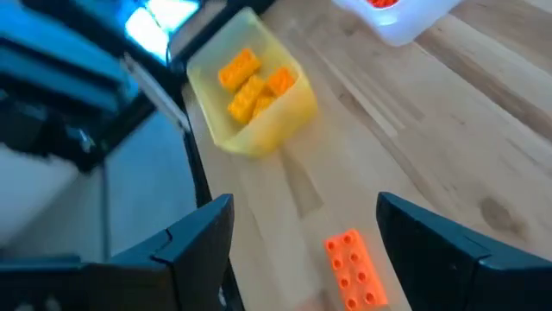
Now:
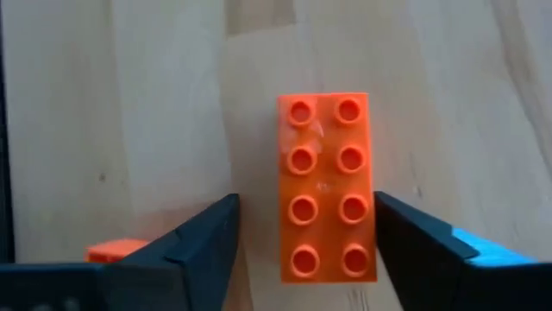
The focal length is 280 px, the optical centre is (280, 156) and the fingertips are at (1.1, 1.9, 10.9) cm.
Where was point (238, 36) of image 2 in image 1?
[304, 219]
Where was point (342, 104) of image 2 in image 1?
[345, 238]
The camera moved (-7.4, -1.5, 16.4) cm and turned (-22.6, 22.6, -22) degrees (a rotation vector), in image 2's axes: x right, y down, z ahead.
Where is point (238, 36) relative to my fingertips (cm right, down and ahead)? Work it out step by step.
Match in image 1: (304, 219)
Lens distortion: small
With the camera's turn undone = (304, 219) rotated by (22.6, -22.6, 22) degrees = (187, 91)
Disparity in y = 91 - 36 = 55 px
Pixels from centre = 91 - 156 = -65 px
Depth = (focal length × move down - pixels from centre × move ahead) / disparity = (280 × (-1.5) - (-65) × 16.4) / 55 = (-420 - (-1066)) / 55 = 646 / 55 = 11.7 cm
Right of the camera = (x - centre x) × depth / focal length = (238 - 280) × 11.7 / 280 = -1.8 cm
Down from the camera = (y - centre y) × depth / focal length = (36 - 156) × 11.7 / 280 = -5.0 cm
Offset = (right, down, depth) - fingertips = (-1.8, -5.0, 11.7) - (1.1, 1.9, 10.9) = (-2.9, -6.9, 0.8) cm
Between the fingers? no
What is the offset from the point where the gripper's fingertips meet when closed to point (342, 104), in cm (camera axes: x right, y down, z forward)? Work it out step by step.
Match in image 1: (345, 238)
Lens distortion: small
With the camera's turn undone = (345, 238) rotated by (22.6, -22.6, 22) degrees = (221, 123)
Disparity in x = 221 - 342 = -121 px
Pixels from centre = 221 - 280 = -59 px
Depth = (focal length × move right - pixels from centre × move ahead) / disparity = (280 × (-7.4) - (-59) × 16.4) / (-121) = (-2072 - (-967.6)) / (-121) = -1104.4 / (-121) = 9.1 cm
Right of the camera = (x - centre x) × depth / focal length = (342 - 280) × 9.1 / 280 = 2.0 cm
Down from the camera = (y - centre y) × depth / focal length = (104 - 156) × 9.1 / 280 = -1.7 cm
Offset = (right, down, depth) - fingertips = (2.0, -1.7, 9.1) - (1.1, 1.9, 10.9) = (0.9, -3.6, -1.8) cm
Between the fingers? no
